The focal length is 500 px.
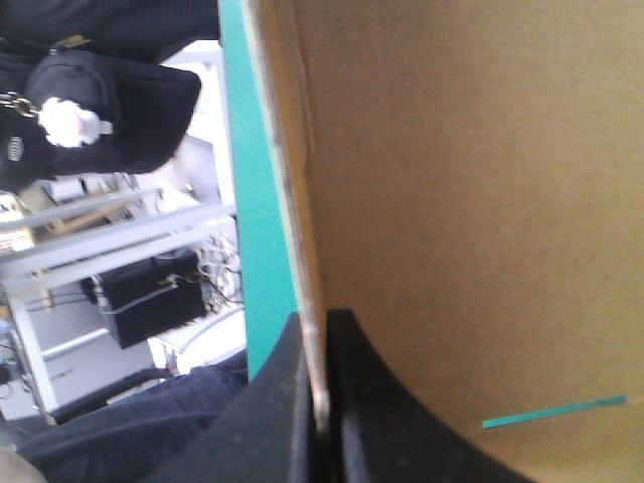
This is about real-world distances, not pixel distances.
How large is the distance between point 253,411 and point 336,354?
2.2cm

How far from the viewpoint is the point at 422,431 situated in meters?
0.07

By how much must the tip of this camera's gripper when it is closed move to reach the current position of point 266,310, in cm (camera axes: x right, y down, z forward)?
(-6.0, 7.4, 43.7)

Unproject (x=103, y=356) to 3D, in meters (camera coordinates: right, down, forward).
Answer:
(-1.104, 0.720, 2.579)

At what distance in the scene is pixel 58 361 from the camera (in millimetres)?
2553

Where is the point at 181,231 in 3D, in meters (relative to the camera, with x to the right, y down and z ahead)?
(-0.490, 0.054, 1.792)

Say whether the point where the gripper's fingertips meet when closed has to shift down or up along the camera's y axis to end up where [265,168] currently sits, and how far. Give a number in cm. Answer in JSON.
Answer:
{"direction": "up", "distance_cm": 7.8}

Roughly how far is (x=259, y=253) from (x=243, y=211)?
0.157ft

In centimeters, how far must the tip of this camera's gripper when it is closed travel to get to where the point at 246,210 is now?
41.7

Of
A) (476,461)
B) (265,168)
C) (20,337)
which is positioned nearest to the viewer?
(476,461)

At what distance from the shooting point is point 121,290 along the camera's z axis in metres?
1.93

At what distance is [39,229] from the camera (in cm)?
214.5

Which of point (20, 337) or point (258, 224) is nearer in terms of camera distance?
point (258, 224)

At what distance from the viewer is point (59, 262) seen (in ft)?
5.14

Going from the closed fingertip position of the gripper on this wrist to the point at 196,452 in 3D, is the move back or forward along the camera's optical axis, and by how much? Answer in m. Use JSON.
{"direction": "back", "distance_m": 0.054}

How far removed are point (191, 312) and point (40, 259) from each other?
747 millimetres

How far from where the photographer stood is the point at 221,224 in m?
1.84

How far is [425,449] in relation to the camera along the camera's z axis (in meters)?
0.07

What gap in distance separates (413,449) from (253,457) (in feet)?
0.07

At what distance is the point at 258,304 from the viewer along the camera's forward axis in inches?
22.40

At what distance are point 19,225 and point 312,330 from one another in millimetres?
2270

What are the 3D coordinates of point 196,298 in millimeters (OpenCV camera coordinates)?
(-519, 350, 2133)

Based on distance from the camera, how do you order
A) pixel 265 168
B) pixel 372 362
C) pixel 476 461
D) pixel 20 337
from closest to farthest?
pixel 476 461 < pixel 372 362 < pixel 265 168 < pixel 20 337

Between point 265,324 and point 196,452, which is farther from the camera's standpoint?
point 265,324

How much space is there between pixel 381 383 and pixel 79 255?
1.69 metres

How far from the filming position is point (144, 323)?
80.67 inches

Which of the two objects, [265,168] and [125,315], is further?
[125,315]
